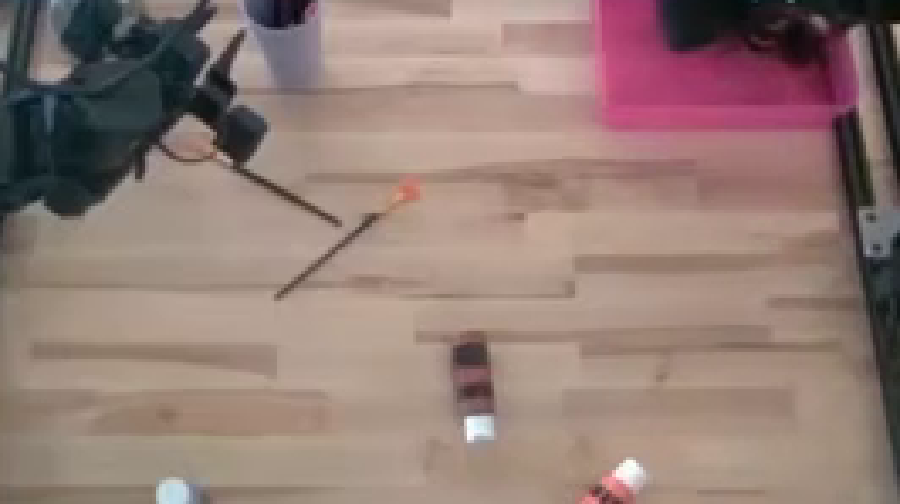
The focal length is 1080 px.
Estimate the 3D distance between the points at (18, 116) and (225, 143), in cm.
16.5
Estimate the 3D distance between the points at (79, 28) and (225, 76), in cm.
12.6
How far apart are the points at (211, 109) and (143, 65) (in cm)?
8.2
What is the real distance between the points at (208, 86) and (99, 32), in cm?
9.7
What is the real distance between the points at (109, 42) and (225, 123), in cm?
11.3
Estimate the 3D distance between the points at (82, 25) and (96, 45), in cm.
2.1
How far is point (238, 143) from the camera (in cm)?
87.7
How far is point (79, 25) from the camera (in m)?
0.881
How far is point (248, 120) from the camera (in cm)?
87.0
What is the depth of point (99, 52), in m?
0.893
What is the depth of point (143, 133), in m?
0.843
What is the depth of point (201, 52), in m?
0.832
